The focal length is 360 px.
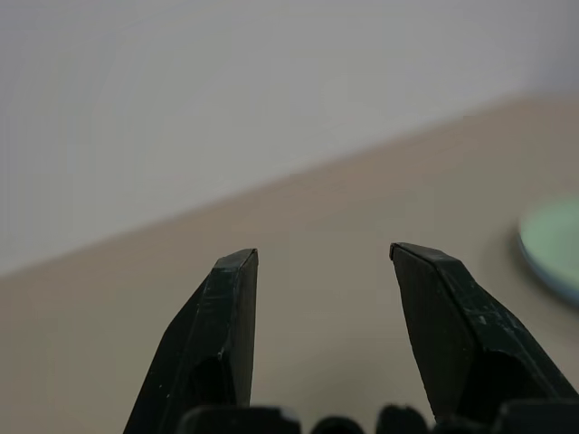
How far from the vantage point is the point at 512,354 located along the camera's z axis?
0.198 ft

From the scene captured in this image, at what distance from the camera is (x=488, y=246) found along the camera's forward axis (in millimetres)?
380

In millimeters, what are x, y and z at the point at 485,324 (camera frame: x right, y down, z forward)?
(35, 19, 63)

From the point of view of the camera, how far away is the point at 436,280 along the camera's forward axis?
0.075 meters

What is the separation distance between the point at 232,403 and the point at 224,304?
1.8 centimetres

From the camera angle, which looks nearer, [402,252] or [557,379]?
[557,379]

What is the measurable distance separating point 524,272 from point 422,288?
32.0 cm

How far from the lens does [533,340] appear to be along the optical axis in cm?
6.3

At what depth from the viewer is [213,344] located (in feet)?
0.200

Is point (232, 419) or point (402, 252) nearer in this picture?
point (232, 419)

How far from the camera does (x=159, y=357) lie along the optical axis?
0.062 m

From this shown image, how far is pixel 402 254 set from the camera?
0.097 m

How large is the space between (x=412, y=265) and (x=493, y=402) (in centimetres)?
3.4

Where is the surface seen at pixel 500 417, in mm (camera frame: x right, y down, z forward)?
(32, 30, 54)

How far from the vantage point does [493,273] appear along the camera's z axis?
0.343 metres

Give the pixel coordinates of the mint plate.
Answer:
(554, 245)
